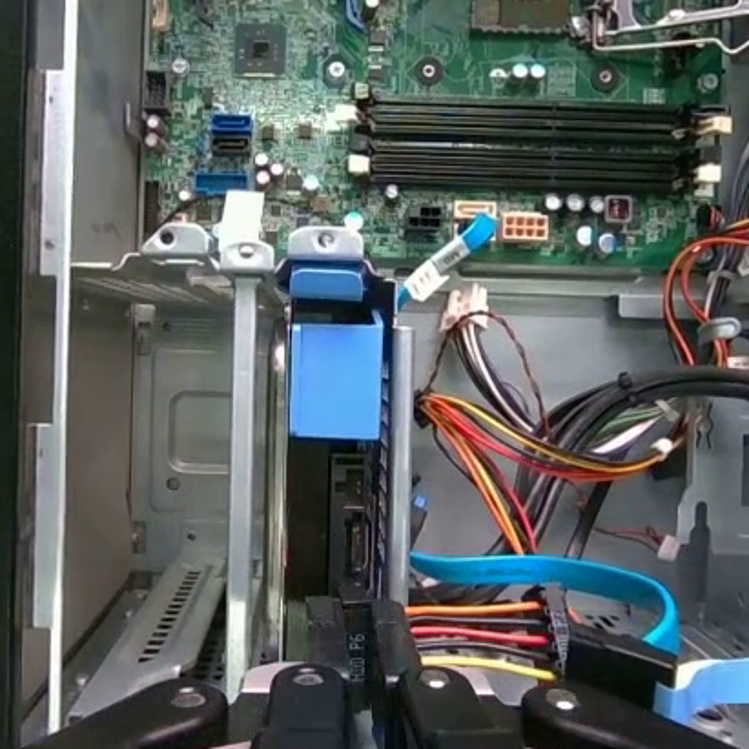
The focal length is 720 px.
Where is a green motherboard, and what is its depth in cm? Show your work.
Location: (383, 30)
Edges: (149, 71), (721, 87)
Size in pixels = sqrt((721 - 149)**2 + (87 - 71)**2) = 572 px
Physical size ~ 24.1 cm
Distance = focal length * physical size / size in pixels = 720 * 24.1 / 572 = 30.3 cm
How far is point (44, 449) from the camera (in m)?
0.156
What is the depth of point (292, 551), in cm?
17.0
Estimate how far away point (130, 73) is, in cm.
29.1
